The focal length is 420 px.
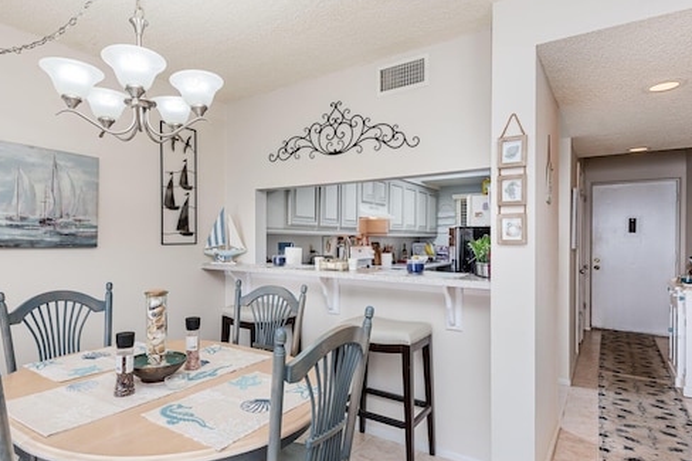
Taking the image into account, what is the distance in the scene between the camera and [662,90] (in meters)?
2.61

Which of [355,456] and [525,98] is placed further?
[355,456]

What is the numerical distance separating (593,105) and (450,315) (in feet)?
5.61

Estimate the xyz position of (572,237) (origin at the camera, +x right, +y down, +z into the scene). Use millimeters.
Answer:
(2161, 75, 4204)

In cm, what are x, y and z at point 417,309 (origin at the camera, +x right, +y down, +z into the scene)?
(44, 50, 264)

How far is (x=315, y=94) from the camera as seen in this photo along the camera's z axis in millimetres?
3080

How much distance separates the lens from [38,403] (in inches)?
50.4

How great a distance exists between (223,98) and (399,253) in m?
2.09

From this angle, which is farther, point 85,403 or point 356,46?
point 356,46

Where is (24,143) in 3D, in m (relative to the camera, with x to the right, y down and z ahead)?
(-1.83, -0.49, 2.28)

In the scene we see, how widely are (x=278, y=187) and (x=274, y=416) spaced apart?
2.41 m

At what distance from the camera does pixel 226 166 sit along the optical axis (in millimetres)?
3557

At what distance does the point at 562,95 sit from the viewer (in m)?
2.71

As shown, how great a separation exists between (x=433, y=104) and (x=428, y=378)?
1633mm

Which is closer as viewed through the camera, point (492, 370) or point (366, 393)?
point (492, 370)

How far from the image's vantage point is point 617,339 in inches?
215

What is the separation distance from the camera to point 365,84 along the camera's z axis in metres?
2.86

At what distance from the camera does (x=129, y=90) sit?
1.46m

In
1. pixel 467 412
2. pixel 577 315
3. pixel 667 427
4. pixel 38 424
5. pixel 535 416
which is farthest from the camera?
pixel 577 315

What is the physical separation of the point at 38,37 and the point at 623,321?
22.6 feet

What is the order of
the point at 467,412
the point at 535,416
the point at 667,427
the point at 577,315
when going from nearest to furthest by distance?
1. the point at 535,416
2. the point at 467,412
3. the point at 667,427
4. the point at 577,315

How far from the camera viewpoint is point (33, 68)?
2.34m

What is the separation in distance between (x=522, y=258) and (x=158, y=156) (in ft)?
8.20
